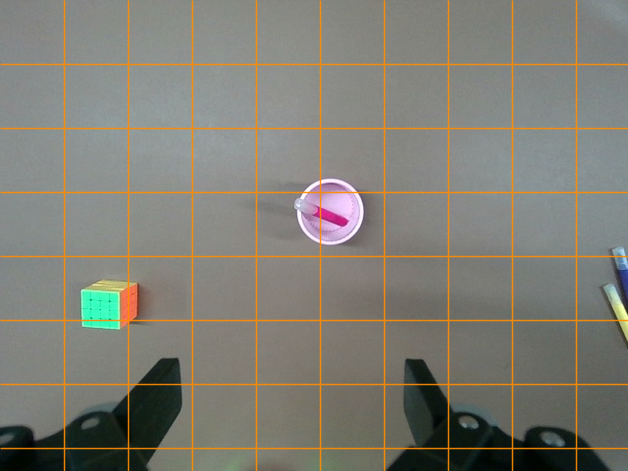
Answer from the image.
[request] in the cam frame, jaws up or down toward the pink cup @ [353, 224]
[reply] up
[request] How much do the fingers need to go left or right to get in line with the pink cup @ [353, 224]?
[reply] right by 63 mm
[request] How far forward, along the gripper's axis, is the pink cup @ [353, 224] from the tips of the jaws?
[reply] 388 mm
